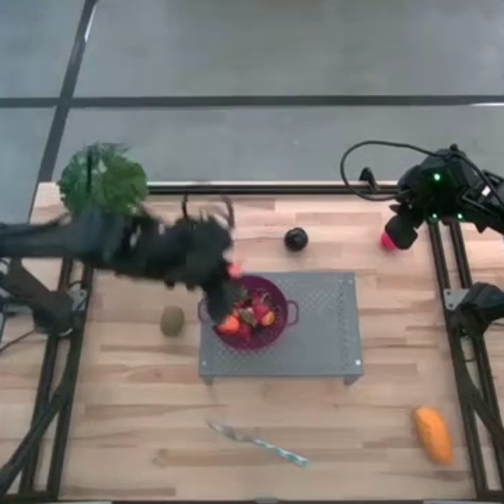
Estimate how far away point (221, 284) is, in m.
0.637
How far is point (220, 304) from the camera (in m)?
0.631
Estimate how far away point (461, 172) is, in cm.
71.4
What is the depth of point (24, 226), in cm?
59.8
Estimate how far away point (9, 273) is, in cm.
70.7
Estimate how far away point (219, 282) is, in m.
0.641
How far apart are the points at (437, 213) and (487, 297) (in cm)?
23.4
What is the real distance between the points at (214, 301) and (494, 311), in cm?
58.8
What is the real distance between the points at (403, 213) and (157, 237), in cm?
51.2
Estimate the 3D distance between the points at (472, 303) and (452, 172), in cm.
31.9
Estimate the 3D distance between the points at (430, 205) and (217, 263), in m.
0.395
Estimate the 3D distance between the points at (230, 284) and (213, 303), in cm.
3.6
